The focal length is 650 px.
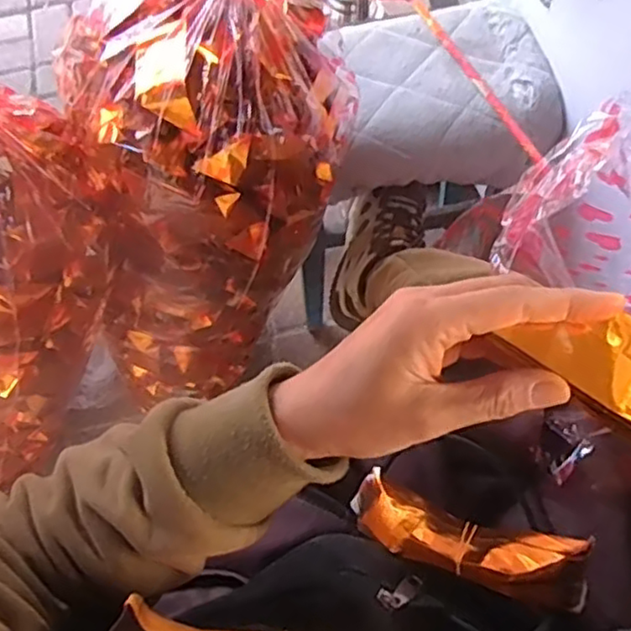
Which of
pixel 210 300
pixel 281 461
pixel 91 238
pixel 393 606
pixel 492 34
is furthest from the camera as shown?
pixel 492 34

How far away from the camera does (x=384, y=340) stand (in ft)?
0.92

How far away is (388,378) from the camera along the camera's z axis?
28.1 centimetres

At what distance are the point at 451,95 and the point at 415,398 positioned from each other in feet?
2.10

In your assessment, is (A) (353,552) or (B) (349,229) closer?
(A) (353,552)

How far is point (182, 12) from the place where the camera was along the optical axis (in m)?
0.54

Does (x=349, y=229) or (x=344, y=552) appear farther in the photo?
(x=349, y=229)

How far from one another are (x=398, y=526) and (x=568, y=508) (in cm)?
13.5

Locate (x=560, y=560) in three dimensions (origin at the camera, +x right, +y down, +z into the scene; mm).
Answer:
(148, 148, 395)

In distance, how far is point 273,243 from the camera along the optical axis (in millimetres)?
682

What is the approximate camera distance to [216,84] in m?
0.55

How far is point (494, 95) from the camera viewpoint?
0.82 meters

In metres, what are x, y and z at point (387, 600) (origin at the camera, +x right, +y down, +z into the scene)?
(0.043, 0.169, 0.383)

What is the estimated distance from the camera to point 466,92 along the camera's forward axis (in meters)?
0.82

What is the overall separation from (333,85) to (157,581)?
0.47 m

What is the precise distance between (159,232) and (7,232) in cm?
13.5

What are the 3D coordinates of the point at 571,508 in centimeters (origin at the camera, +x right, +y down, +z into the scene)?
(18.2, 13.7, 46.6)

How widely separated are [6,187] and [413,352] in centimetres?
45.3

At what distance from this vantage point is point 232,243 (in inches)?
25.95

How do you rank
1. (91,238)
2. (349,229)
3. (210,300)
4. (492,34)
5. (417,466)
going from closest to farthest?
(417,466) < (91,238) < (210,300) < (492,34) < (349,229)

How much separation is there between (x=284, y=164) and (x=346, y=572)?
34.4 centimetres

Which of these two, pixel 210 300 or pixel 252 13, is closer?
pixel 252 13

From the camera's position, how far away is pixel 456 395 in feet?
0.92
